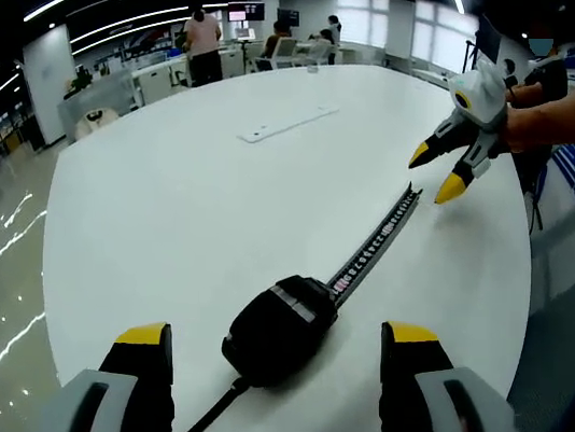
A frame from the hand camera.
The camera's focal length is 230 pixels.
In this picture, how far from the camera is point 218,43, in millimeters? 2243 mm
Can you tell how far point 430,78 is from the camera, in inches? 86 in
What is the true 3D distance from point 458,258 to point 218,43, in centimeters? 322 cm
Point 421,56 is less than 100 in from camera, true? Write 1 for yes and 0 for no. 0
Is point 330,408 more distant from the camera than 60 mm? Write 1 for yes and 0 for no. 1
